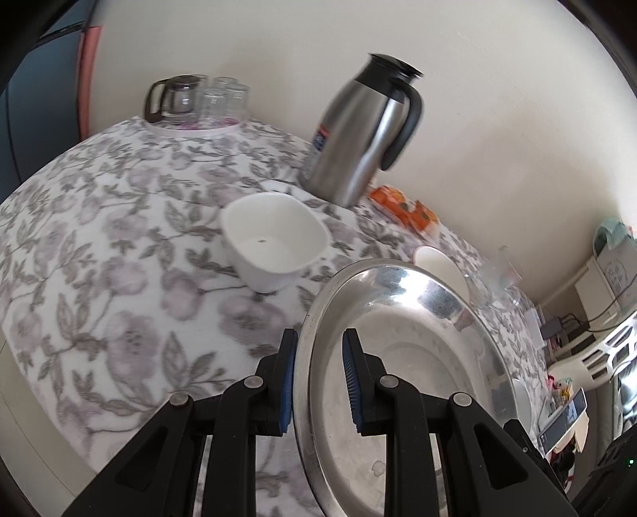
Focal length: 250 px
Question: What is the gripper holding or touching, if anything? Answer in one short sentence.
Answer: The gripper seems to have the rim of a round metal tray between its open jaws, but it's unclear whether it is touching it.

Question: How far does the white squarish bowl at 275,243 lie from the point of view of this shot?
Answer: 31.6 cm

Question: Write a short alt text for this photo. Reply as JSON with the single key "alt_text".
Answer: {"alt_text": "Wide-angle view past black gripper jaws of a table with a floral cloth, holding a metal tray, a white bowl, a steel jug, glasses and an orange packet."}

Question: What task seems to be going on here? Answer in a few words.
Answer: Handling a round metal tray

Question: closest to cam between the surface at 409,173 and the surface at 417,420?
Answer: The surface at 417,420

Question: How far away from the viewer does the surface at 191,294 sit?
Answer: 23.4 cm

